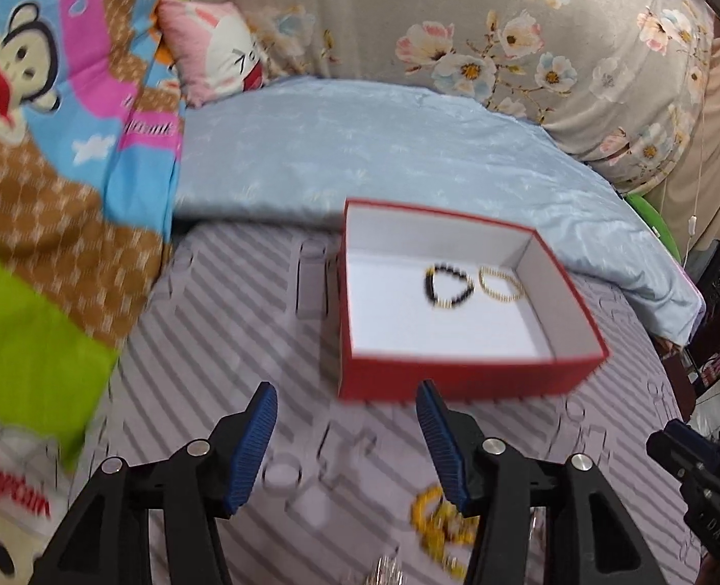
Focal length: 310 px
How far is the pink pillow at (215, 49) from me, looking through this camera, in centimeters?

around 55.1 centimeters

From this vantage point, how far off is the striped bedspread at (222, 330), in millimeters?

around 246 millimeters

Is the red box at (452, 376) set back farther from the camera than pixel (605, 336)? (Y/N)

N

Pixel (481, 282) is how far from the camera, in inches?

around 13.5 inches

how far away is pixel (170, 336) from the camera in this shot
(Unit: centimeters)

around 23.0 centimeters

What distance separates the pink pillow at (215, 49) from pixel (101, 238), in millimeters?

around 627 millimeters

